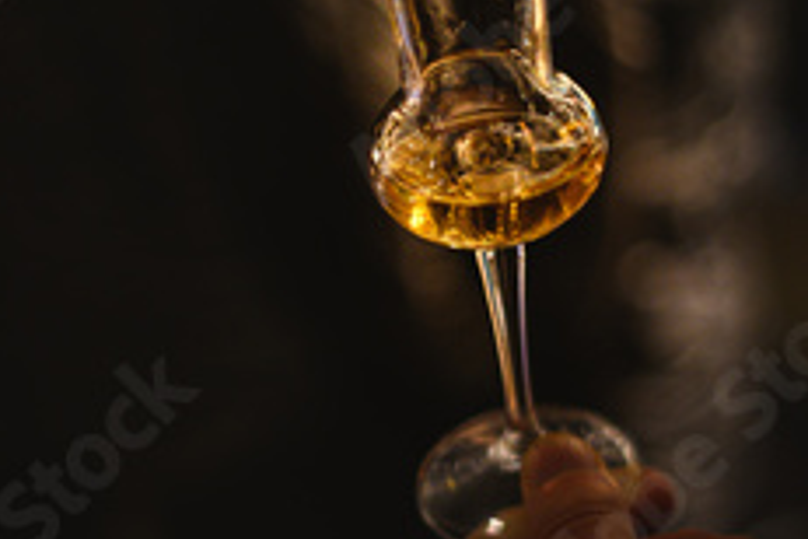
The estimate for the length of the glass foot is 6 cm.
From the lens, the glass foot is about 65 cm away.
The distance from the stemmed glass at [480, 141] to the glass foot at [498, 467] is 12 cm.
